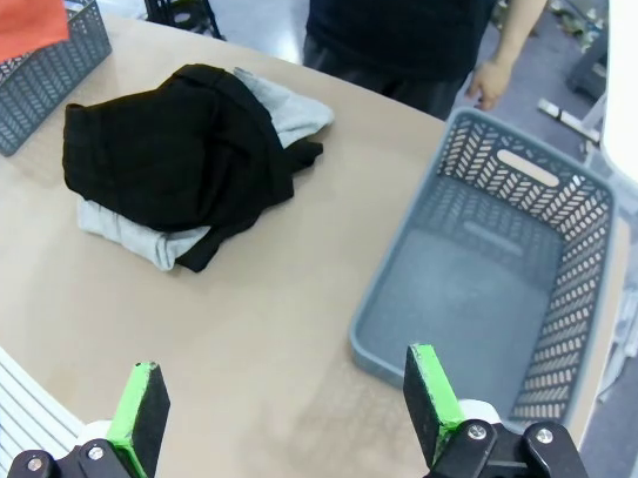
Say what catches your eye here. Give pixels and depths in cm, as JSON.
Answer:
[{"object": "black bottoms", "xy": [181, 152], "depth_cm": 41.5}]

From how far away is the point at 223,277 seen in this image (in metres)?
0.498

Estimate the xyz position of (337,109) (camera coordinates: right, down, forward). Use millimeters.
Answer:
(28, -189, 607)

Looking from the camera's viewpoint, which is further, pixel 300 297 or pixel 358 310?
pixel 300 297

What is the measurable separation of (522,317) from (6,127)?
80.1 centimetres

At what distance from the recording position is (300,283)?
49.6cm

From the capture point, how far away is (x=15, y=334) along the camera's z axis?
458 millimetres

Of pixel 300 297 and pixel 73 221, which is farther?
pixel 73 221

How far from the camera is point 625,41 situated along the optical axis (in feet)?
2.486

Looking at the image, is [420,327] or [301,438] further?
[420,327]

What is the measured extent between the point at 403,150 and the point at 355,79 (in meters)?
0.318

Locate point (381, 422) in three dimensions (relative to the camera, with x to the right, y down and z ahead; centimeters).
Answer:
(6.9, 19.8, 43.2)

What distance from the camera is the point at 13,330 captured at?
0.460m

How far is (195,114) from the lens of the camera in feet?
1.396

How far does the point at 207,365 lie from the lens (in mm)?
454

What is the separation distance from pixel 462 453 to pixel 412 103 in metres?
0.852

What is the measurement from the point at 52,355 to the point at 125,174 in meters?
0.254

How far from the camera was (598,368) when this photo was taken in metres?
0.455
